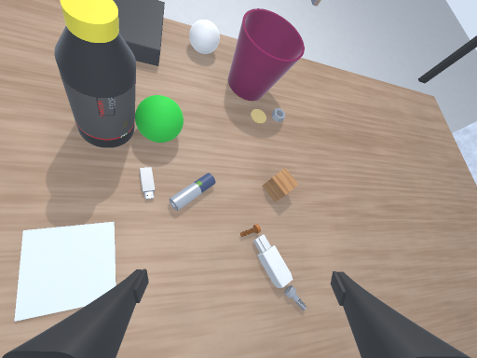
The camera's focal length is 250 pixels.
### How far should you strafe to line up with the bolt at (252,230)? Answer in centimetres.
About 1.3 cm to the right, I think.

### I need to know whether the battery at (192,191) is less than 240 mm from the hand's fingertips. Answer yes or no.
yes

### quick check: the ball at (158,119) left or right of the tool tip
Left, no doubt.

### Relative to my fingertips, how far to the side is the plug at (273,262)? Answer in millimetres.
Close to 34 mm to the right.

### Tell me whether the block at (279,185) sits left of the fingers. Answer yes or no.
no

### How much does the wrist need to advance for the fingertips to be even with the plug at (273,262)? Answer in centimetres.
About 8.5 cm, forward only.

